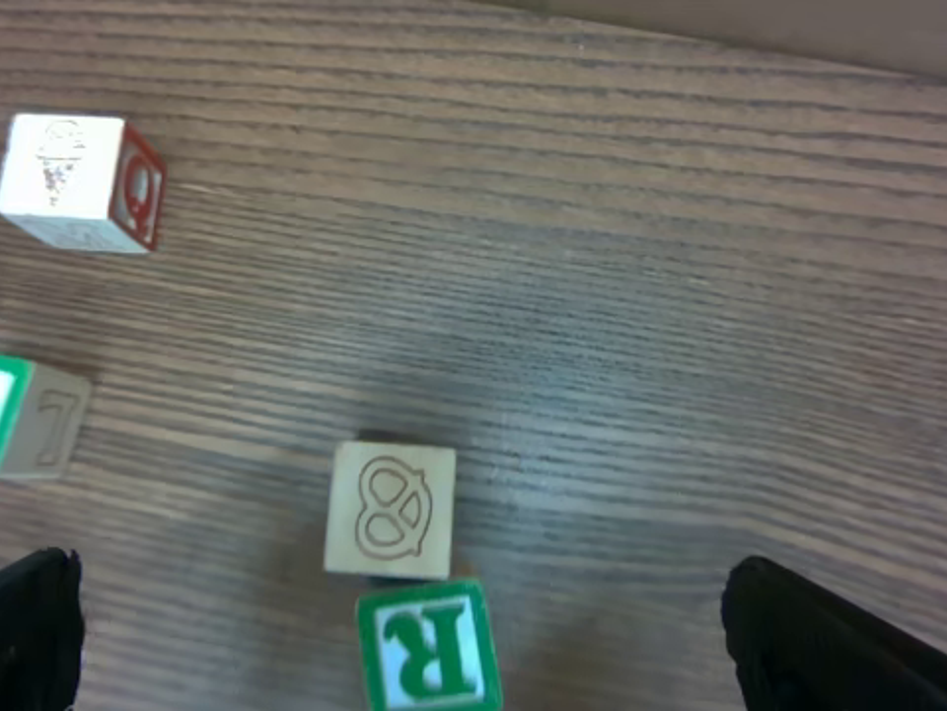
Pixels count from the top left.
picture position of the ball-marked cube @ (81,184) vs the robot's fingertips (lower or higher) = higher
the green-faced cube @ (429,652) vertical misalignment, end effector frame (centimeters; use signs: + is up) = -5
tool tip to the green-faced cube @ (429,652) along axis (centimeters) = 3
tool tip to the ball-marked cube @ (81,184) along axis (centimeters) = 10
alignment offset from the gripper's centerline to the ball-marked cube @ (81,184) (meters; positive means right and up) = -0.09, 0.04
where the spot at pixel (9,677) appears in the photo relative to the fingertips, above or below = below
